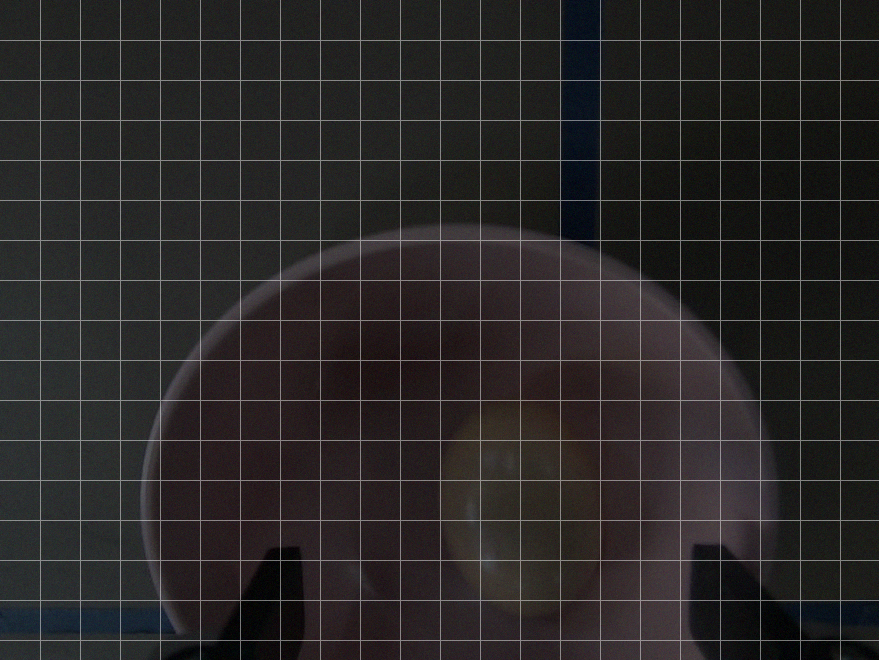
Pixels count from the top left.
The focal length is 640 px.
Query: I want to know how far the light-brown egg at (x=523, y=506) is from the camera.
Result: The distance between the lens and the light-brown egg at (x=523, y=506) is 158 millimeters.
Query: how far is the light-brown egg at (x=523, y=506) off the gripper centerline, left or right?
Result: The TCP must translate sideways to align with the light-brown egg at (x=523, y=506), by 8 millimeters to the right.
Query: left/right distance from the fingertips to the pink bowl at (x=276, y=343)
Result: The sideways correction needed to align the end effector with the pink bowl at (x=276, y=343) is 49 millimeters to the left.
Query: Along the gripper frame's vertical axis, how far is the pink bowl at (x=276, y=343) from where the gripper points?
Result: From the hand camera's perspective, the pink bowl at (x=276, y=343) is offset from the gripper centerline by 57 millimeters up.
